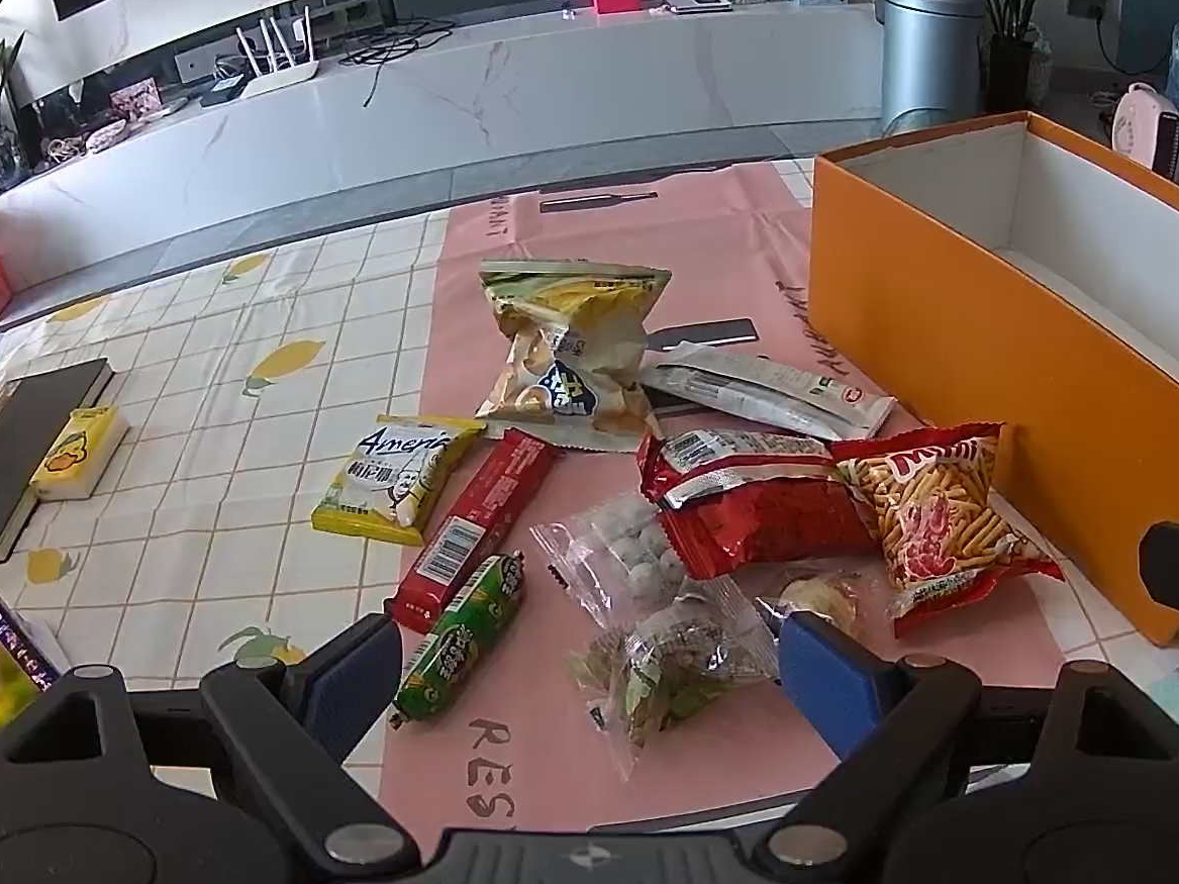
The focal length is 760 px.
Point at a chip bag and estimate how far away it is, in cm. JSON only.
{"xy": [572, 319], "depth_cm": 38.2}
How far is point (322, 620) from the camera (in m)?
0.344
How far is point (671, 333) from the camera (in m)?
0.474
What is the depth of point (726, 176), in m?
0.632
